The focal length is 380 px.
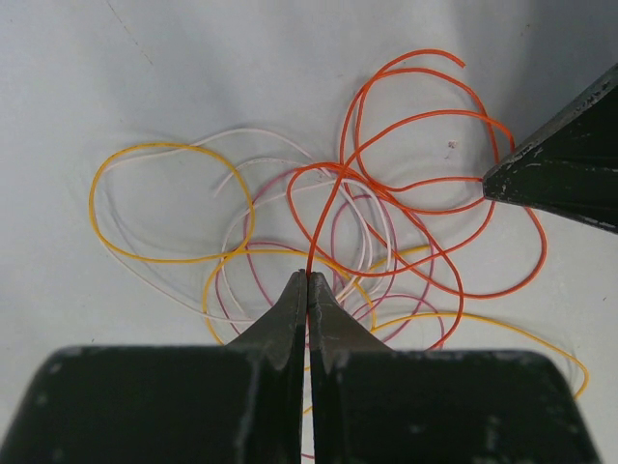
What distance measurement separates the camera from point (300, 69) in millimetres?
191

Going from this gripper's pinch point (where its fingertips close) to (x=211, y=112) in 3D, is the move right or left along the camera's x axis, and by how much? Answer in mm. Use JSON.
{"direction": "left", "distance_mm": 52}

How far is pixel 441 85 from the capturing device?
187 mm

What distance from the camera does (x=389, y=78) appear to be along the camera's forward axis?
0.188 m

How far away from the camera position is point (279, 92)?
0.640 feet

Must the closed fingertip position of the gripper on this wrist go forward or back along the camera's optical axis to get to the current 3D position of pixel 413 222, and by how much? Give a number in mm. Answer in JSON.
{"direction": "forward", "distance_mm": 58}

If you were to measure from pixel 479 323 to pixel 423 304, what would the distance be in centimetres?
3.5

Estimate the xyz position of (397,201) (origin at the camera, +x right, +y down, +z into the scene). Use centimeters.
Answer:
(4.6, -1.8, 20.5)

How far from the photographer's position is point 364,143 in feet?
0.651

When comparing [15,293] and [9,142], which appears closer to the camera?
[9,142]

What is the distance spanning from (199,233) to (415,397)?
20.5 cm

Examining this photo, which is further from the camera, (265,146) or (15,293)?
(15,293)

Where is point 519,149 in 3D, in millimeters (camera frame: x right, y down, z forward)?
(93, -38, 168)

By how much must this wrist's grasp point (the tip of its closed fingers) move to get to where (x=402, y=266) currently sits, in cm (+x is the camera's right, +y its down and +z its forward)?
(5.3, 0.0, 6.7)

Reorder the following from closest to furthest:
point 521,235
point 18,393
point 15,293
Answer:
point 521,235 < point 15,293 < point 18,393

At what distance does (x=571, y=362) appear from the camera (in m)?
0.224

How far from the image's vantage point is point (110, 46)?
19.6 centimetres

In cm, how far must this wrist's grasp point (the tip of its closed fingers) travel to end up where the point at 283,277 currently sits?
7.8

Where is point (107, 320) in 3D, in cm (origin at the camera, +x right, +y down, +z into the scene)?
(-13.5, 5.6, 24.6)

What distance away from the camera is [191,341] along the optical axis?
0.804ft

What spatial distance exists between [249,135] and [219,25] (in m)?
0.055

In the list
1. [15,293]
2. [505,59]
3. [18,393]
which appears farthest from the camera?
[18,393]

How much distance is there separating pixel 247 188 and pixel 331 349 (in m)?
0.150

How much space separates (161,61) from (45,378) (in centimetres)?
20.0

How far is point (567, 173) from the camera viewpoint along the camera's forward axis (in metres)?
0.154

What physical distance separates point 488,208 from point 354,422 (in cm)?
19.6
